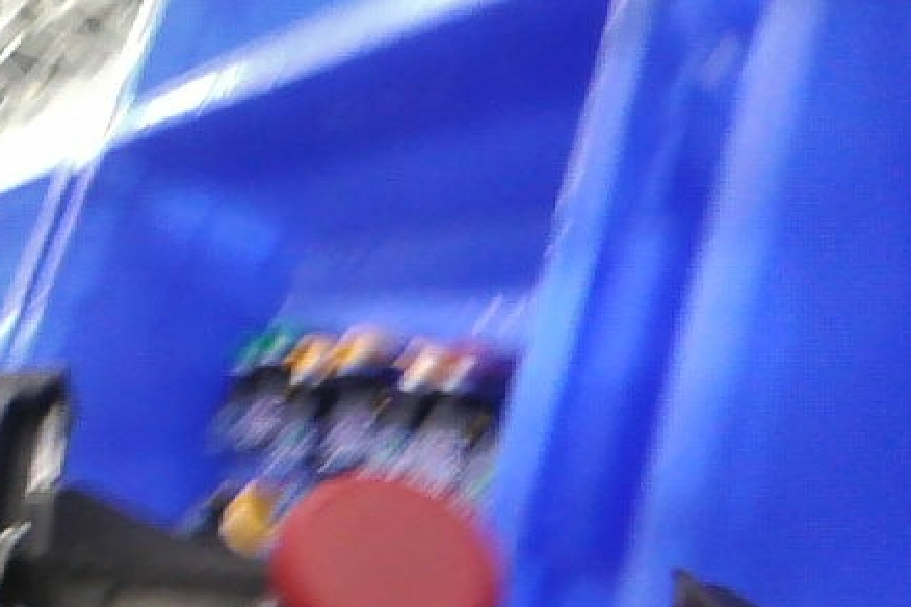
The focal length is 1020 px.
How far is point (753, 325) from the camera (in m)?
0.23
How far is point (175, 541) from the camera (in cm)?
19.6
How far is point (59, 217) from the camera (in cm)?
64.5
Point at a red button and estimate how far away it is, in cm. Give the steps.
Pixel: (385, 572)
Endpoints: (272, 554), (499, 599)
Size in the image = √((499 - 272)² + (599 - 554)²) = 231 px
Real size ≈ 3.5 cm
Depth = focal length · real size / size in the image = 1020 · 3.5 / 231 = 15.5 cm
